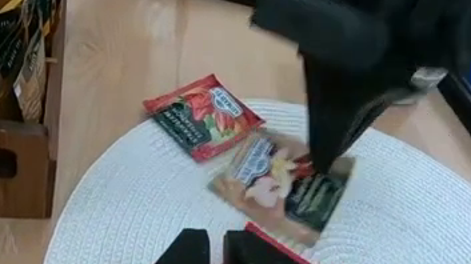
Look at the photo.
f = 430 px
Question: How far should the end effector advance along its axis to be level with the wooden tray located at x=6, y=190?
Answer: 10 centimeters

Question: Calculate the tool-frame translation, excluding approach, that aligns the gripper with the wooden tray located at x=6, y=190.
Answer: Left: 9 centimeters, down: 3 centimeters

